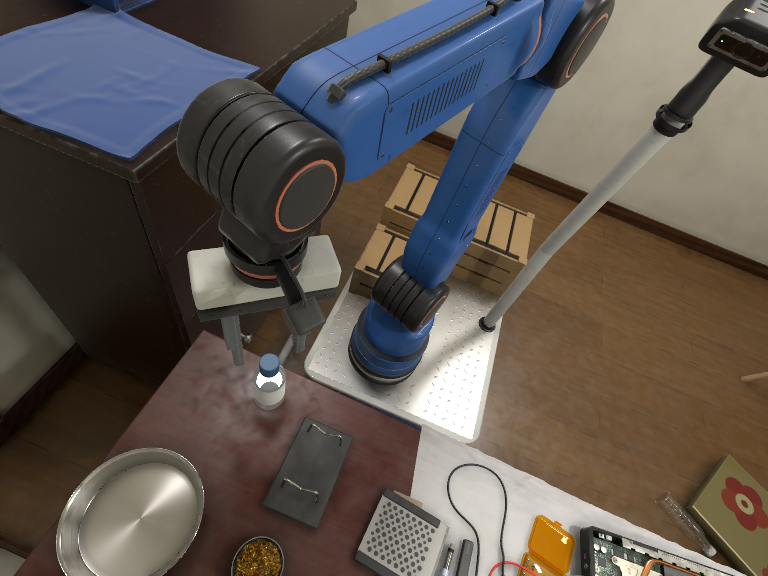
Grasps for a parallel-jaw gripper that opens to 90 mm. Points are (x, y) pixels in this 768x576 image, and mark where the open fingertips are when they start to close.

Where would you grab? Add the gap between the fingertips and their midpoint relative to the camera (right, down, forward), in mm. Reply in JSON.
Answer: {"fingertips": [[281, 456], [339, 482]], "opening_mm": 90, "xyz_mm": [-105, 258, 582]}

